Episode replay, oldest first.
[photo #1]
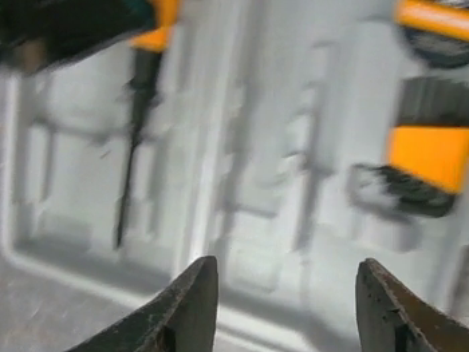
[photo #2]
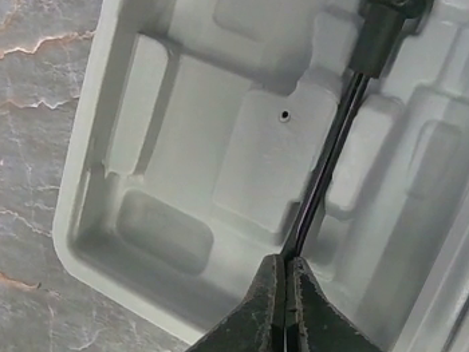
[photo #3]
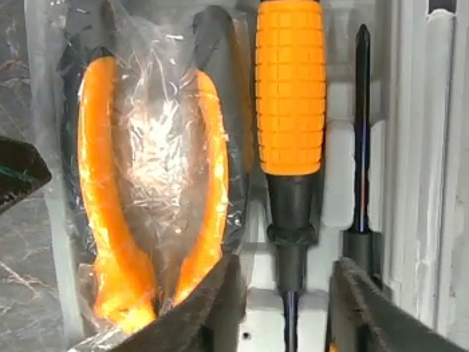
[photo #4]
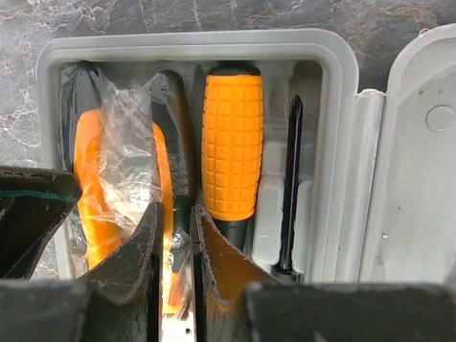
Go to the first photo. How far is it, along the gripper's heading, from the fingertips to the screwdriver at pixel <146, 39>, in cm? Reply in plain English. Close to 14.8 cm.
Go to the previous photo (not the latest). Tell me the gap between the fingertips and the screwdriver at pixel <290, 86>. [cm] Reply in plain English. roughly 5.5 cm
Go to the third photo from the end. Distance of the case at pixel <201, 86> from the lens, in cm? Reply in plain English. Close to 16.9 cm.
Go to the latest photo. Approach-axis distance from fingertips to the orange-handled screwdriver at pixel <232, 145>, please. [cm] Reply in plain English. That'd be 0.8 cm.
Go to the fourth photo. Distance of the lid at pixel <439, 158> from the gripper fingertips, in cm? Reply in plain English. I'd put it at 9.6 cm.
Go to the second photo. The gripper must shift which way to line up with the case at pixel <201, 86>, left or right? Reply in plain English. Going by the photo, left.
